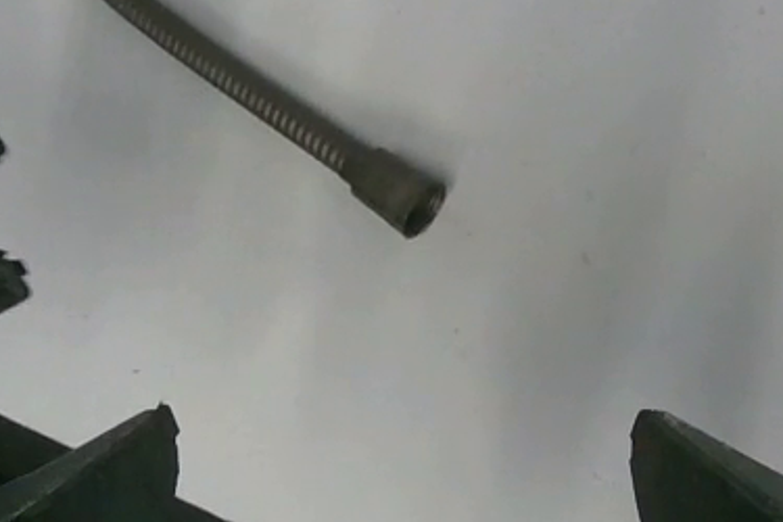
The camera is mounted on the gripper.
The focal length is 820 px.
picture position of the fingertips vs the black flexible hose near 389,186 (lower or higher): lower
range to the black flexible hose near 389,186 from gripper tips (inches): 5.5
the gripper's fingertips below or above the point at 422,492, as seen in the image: above
